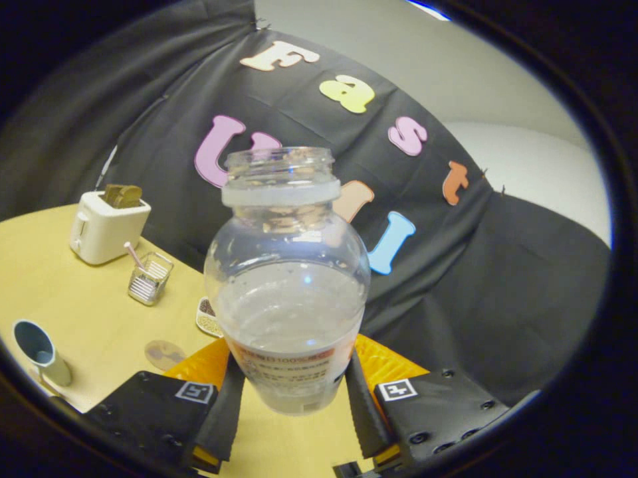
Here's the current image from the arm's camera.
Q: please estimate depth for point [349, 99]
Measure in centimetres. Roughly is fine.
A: 77 cm
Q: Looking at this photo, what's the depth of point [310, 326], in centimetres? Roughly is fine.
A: 7 cm
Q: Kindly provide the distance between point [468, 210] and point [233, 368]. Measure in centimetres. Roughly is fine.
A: 134 cm
